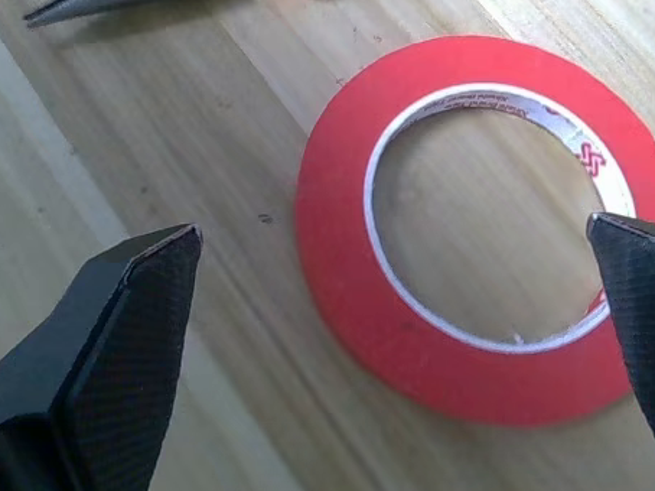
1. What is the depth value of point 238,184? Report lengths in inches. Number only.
6.2
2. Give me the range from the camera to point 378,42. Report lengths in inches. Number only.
6.9
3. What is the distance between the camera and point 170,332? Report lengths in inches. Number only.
3.4
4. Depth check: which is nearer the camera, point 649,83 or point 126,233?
point 126,233
